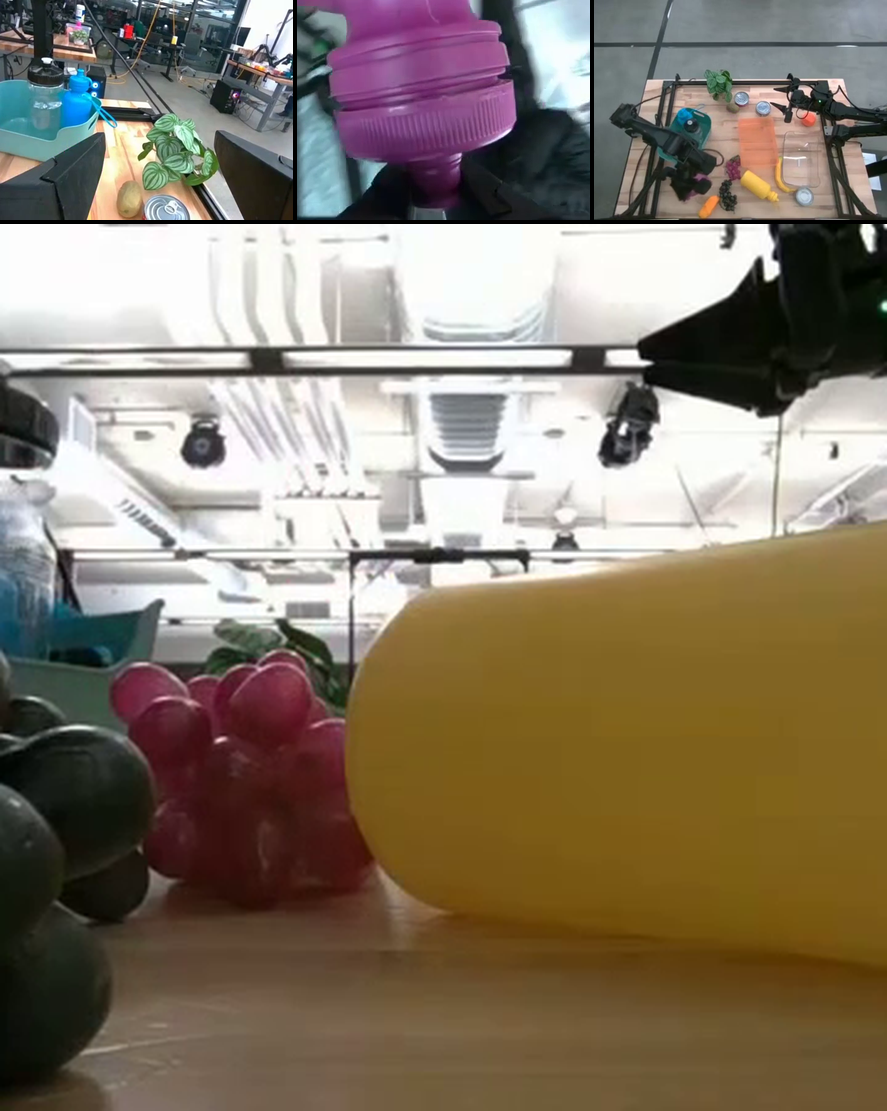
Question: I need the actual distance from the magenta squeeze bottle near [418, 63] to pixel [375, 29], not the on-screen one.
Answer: about 1.6 cm

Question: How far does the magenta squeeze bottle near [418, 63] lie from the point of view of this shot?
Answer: about 6.7 cm

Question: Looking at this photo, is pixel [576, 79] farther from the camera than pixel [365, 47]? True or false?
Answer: true

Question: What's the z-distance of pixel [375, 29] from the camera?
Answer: about 7.0 cm

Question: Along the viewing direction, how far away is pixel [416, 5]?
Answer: about 7.0 cm

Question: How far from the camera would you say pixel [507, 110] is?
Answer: about 7.8 cm

